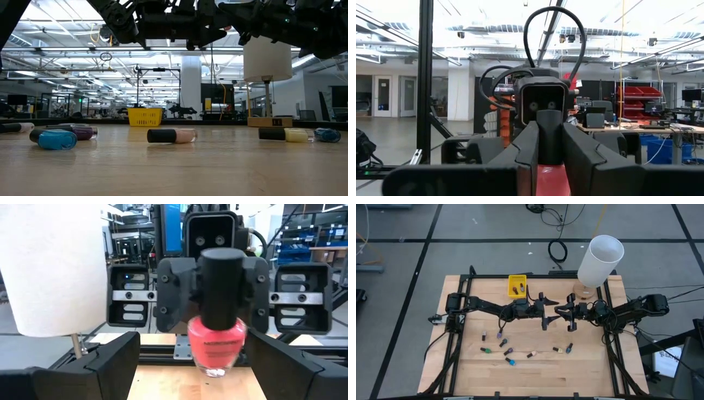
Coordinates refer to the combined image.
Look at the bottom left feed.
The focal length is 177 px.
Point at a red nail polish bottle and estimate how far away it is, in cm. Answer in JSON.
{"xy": [218, 342], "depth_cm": 8.0}
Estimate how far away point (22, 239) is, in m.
0.237
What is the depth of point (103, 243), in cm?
32.0
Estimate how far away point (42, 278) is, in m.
0.253
